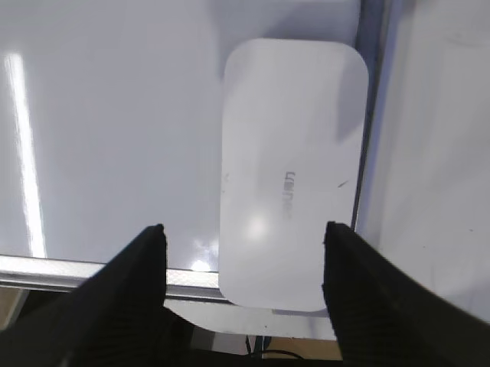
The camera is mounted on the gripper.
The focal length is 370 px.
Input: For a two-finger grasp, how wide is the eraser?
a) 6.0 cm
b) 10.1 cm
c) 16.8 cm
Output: a
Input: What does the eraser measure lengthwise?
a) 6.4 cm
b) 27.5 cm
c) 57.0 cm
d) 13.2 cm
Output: d
